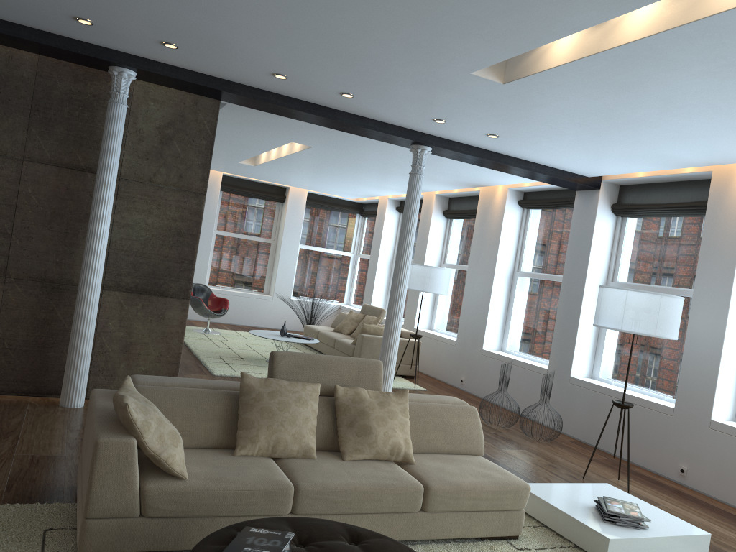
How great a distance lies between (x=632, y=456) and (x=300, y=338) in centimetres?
463

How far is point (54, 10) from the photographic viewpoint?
447cm

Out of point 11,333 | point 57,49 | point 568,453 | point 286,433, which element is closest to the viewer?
point 286,433

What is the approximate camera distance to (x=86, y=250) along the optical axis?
538 cm

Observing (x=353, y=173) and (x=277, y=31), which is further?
(x=353, y=173)

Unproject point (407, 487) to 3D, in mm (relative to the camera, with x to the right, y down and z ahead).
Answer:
(222, 1197, 3605)

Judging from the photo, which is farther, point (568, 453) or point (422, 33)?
point (568, 453)

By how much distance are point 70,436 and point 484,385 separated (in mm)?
5745

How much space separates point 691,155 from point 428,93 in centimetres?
253

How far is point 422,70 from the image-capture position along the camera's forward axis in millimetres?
4526

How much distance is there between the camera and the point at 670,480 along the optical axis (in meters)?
6.11

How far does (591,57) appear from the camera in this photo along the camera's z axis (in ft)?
12.5

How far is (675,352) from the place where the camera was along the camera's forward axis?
21.8 ft

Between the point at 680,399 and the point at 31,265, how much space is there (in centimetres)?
606

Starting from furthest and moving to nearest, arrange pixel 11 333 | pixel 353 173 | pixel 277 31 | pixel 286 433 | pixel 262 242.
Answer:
pixel 262 242
pixel 353 173
pixel 11 333
pixel 277 31
pixel 286 433

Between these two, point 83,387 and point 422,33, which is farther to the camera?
point 83,387

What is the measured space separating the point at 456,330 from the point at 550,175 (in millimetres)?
3849

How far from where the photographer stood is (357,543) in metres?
2.83

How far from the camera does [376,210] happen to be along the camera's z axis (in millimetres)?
13684

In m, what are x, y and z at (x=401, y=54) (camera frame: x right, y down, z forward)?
(0.22, -1.48, 4.27)

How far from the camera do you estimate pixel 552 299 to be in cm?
843

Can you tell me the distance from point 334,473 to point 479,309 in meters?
6.07

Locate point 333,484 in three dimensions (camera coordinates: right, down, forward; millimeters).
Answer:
(-188, 1123, 3429)
